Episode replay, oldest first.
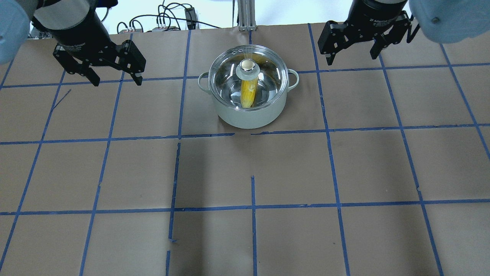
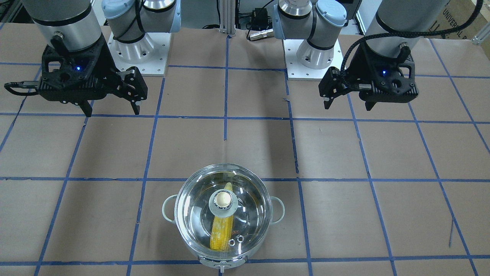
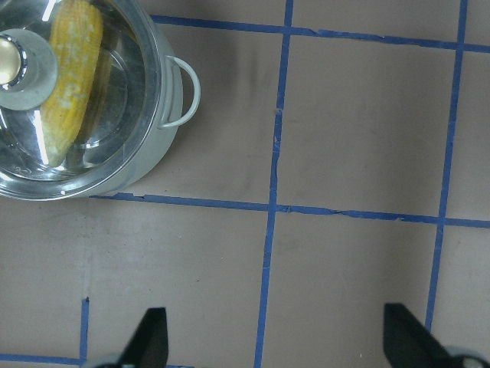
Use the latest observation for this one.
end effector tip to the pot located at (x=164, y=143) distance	289 millimetres.
